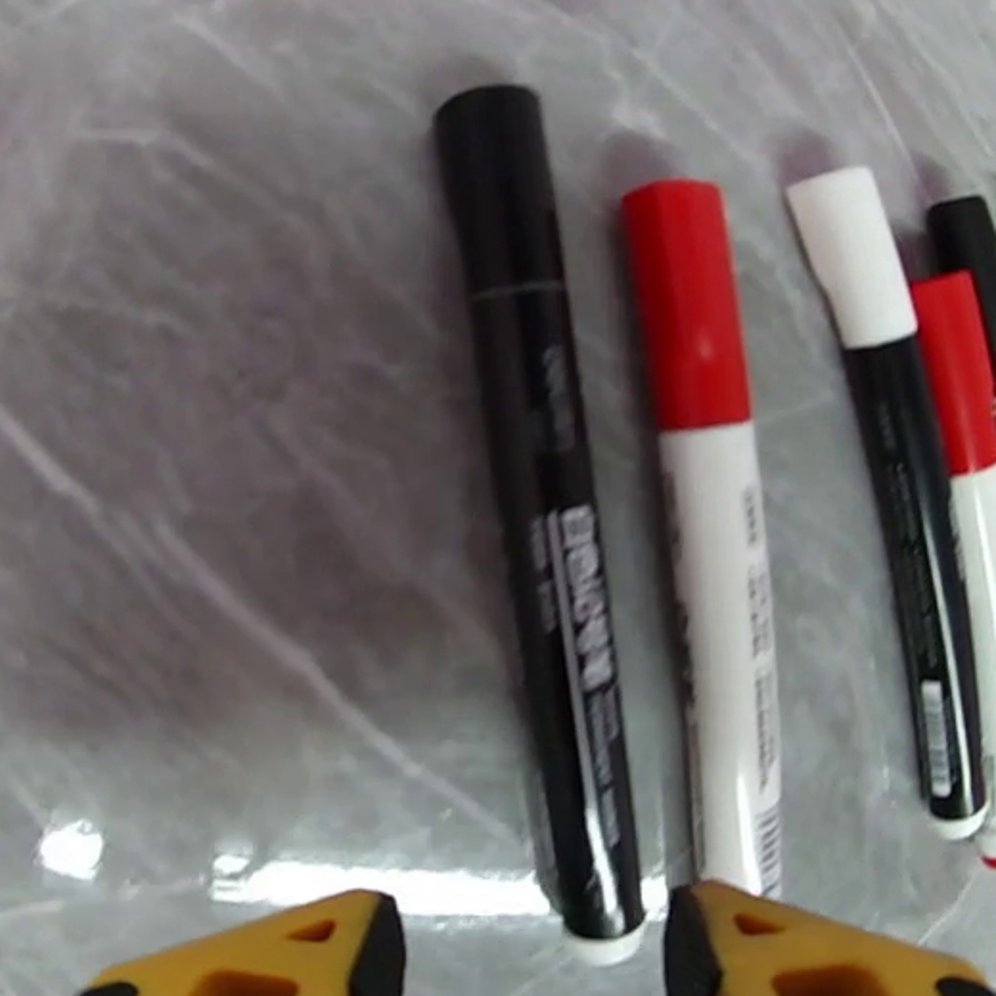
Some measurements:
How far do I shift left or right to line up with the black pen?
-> 0.1 cm left
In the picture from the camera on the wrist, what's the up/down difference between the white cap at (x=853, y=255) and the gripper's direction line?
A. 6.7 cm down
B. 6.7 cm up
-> B
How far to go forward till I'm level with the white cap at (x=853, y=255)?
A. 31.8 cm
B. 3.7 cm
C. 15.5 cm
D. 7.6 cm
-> D
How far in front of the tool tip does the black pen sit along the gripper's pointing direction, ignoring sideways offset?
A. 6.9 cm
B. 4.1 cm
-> B
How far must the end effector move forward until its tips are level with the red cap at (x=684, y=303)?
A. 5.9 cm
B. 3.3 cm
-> A
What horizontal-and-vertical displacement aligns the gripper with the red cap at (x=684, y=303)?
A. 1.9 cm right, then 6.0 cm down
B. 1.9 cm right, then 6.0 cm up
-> B
